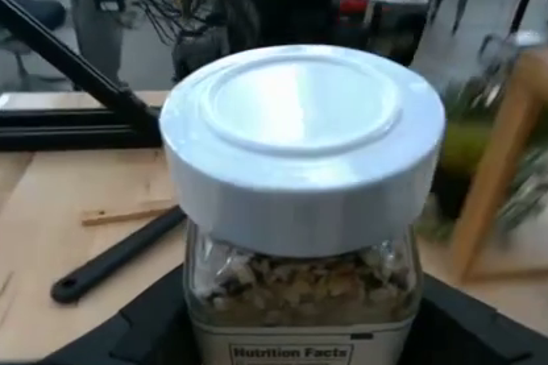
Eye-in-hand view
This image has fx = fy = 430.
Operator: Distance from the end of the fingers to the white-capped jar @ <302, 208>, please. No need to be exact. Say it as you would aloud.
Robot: Five centimetres.
